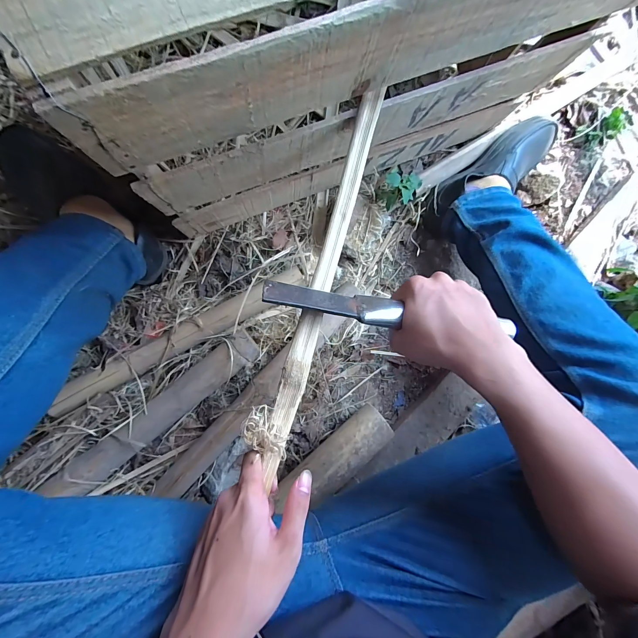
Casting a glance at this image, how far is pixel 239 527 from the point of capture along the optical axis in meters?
0.233

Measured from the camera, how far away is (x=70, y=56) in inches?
6.92

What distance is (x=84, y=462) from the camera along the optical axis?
0.454m

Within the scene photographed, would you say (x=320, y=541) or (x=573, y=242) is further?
(x=573, y=242)

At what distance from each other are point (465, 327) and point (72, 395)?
1.843ft

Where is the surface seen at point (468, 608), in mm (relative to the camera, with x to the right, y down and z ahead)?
(151, 291, 300)

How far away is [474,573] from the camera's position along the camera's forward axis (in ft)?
0.982

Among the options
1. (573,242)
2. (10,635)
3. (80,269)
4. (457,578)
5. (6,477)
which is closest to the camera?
(10,635)

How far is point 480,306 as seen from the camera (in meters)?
0.277

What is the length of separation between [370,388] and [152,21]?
52.8 cm

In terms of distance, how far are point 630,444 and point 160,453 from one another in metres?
0.613

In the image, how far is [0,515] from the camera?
0.207 meters

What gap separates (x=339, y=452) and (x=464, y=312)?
325mm

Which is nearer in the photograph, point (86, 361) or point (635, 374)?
point (635, 374)

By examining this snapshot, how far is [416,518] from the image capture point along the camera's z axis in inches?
13.03

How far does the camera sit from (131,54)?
7.13 inches

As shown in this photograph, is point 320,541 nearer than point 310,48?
No

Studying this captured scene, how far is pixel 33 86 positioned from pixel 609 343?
1.809 feet

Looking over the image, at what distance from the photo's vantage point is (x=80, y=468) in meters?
0.451

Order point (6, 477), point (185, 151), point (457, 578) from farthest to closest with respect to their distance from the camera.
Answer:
point (6, 477), point (457, 578), point (185, 151)

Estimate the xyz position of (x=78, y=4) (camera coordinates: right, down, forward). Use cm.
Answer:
(-14.0, -18.3, 17.3)

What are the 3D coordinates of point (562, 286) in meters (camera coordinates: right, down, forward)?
(0.317, -0.042, 0.386)

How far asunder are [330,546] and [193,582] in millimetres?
160
